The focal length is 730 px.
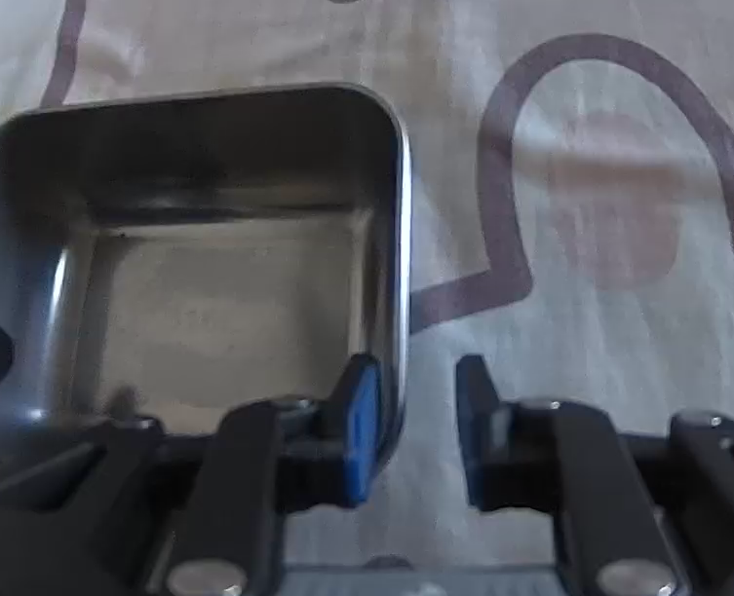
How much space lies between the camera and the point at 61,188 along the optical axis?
0.21 meters

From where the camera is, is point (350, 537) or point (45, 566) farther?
point (350, 537)

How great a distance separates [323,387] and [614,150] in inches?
4.62

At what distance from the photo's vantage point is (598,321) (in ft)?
0.67

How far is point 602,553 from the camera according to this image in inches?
2.47

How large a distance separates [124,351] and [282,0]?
14.5 centimetres

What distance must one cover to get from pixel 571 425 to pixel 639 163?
5.85 inches

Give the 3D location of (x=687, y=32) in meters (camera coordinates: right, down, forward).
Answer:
(0.115, -0.093, 0.229)

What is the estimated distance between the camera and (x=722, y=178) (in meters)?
0.21

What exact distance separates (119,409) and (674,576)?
19.4 centimetres

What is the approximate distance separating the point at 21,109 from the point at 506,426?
0.25 m

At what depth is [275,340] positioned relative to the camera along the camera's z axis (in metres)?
0.22

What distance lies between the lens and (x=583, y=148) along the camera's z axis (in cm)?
22.2

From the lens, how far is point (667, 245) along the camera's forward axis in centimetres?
20.7

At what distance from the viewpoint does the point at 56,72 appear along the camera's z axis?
27.3 centimetres

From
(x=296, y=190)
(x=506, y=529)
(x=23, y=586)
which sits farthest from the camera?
(x=296, y=190)

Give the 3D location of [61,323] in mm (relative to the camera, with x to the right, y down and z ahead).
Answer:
(-102, 11, 228)

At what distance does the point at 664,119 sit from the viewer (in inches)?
8.66

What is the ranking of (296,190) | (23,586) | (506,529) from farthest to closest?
(296,190), (506,529), (23,586)

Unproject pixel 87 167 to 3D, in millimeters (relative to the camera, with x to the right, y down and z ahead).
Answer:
(-86, -38, 207)

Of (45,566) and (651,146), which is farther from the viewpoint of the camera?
(651,146)

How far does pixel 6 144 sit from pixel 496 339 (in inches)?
6.11

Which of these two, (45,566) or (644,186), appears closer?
(45,566)
